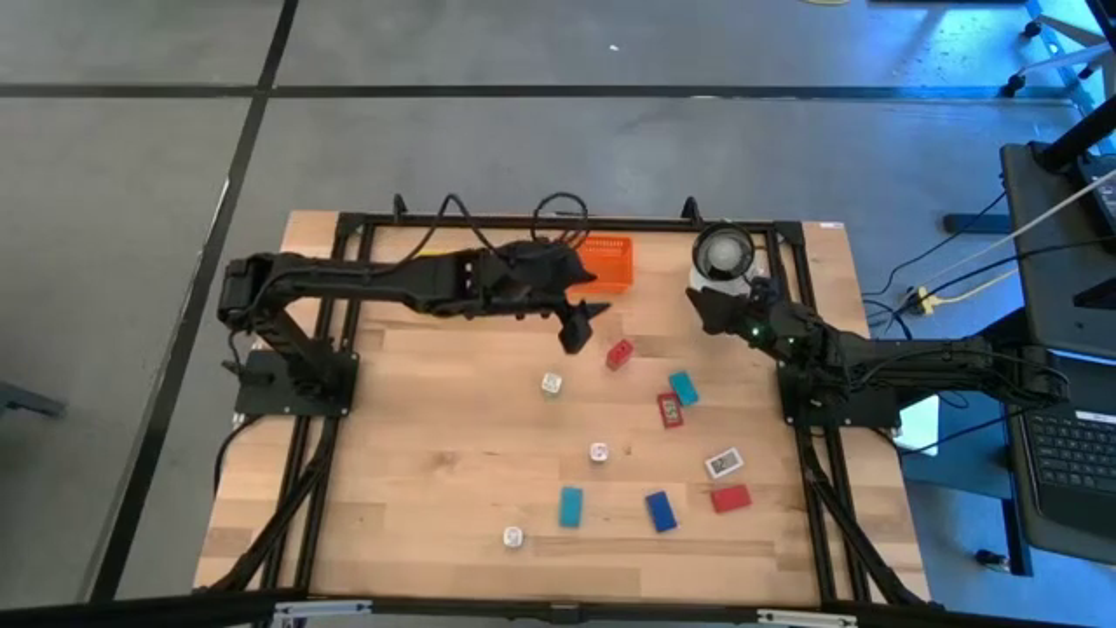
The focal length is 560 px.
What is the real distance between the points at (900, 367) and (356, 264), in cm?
77.5
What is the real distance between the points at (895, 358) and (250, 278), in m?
0.890
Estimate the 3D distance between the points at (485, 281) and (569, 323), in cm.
13.0
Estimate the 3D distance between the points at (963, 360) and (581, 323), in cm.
52.6
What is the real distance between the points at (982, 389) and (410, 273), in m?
0.818
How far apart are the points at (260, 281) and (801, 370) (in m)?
0.813
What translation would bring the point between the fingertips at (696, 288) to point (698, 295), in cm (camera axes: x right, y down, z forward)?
-0.9, 1.4, -4.9
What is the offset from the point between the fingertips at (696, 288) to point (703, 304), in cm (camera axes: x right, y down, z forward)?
-0.2, 2.9, -5.7
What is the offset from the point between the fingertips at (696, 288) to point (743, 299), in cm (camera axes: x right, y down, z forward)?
8.4, 1.9, -0.3
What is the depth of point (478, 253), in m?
0.706
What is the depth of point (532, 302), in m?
0.747
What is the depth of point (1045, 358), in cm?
74.8
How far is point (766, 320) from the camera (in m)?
0.902
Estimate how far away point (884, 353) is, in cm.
82.2
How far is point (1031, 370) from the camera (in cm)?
74.7
